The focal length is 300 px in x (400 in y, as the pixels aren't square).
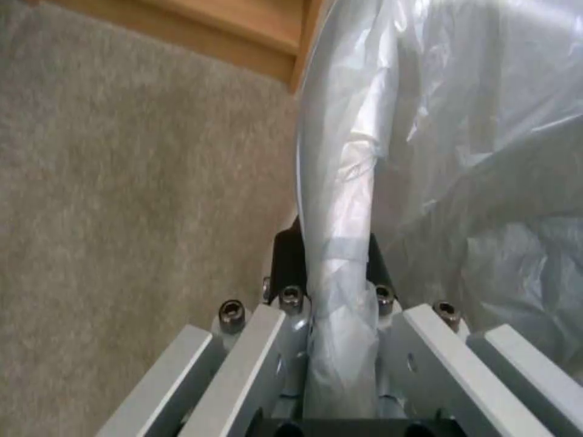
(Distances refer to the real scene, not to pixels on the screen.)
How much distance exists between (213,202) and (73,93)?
0.214 m

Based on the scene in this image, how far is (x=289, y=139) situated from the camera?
453mm

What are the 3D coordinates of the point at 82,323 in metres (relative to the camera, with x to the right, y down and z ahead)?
(-0.227, 0.087, 0.320)

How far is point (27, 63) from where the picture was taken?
38.5 centimetres

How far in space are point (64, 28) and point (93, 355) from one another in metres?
0.341

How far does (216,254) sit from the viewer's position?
376mm

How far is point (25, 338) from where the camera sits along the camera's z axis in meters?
0.302

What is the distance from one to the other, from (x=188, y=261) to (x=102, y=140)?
166 mm

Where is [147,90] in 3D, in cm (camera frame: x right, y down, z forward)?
(-20.2, -13.4, 41.7)

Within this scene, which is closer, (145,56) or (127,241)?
(127,241)

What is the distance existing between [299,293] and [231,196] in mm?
317

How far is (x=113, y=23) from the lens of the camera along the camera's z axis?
1.414ft

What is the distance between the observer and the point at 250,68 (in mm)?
469

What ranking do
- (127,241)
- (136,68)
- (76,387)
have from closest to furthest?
(76,387)
(127,241)
(136,68)

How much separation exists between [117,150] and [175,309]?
17.5 centimetres

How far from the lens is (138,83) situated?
1.366ft

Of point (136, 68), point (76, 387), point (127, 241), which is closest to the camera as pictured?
point (76, 387)

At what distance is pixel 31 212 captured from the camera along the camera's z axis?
338 millimetres

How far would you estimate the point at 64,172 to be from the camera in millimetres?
360

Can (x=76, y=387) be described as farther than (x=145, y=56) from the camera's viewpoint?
No

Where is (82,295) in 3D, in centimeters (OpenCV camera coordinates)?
(-23.3, 6.6, 32.8)

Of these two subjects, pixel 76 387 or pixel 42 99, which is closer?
pixel 76 387

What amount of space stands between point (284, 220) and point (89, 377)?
259 mm
